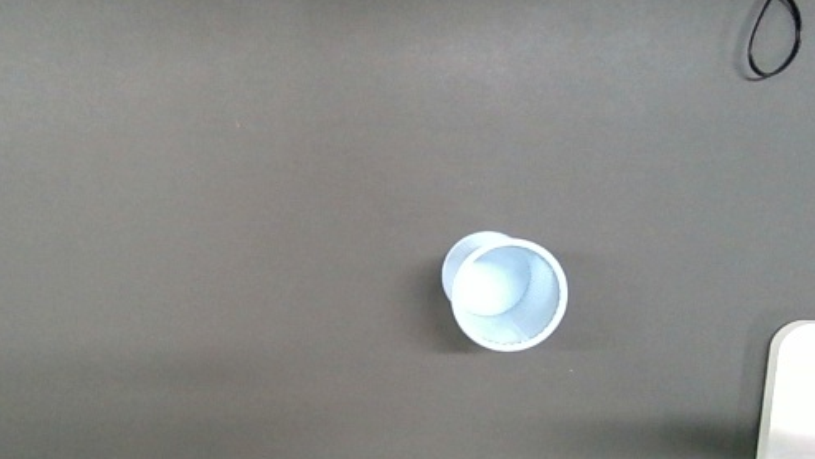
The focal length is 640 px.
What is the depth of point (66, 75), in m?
0.595
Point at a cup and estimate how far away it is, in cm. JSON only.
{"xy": [504, 283], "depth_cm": 59.1}
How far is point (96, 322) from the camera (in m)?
0.638
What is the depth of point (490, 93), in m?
0.568
